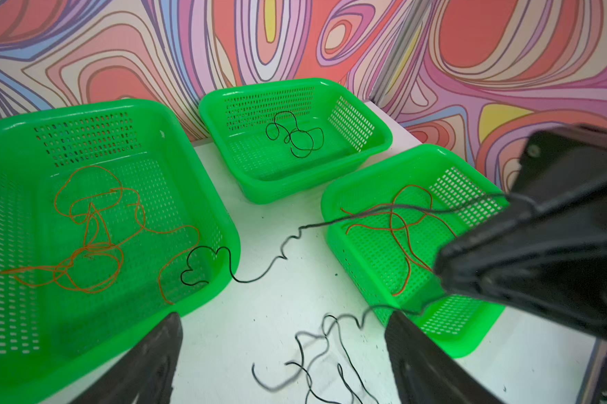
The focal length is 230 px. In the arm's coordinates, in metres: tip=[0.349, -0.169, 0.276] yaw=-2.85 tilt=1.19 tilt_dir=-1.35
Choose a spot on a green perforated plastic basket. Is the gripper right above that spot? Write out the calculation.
Green perforated plastic basket: at (457, 321)
Where the gripper would land: (243, 383)
Error right in the picture ≈ 0.278 m
Error up in the picture ≈ 0.060 m
Picture right, in the arm's axes = (cos(yaw), sin(yaw)) = (cos(-2.85), sin(-2.85)) = (-0.958, -0.287)
Picture up, in the arm's axes = (-sin(yaw), cos(yaw)) = (0.287, -0.958)
Move = error right * picture right + error up * picture up = 0.278 * (-0.958, -0.287) + 0.060 * (0.287, -0.958) = (-0.249, -0.137) m
New position = tip + move = (0.349, -0.169) + (-0.249, -0.137) = (0.100, -0.306) m
Length of the move = sqrt((-0.249)^2 + (-0.137)^2) = 0.284 m
Lined up (within 0.02 m)? 0.284 >= 0.02, so no
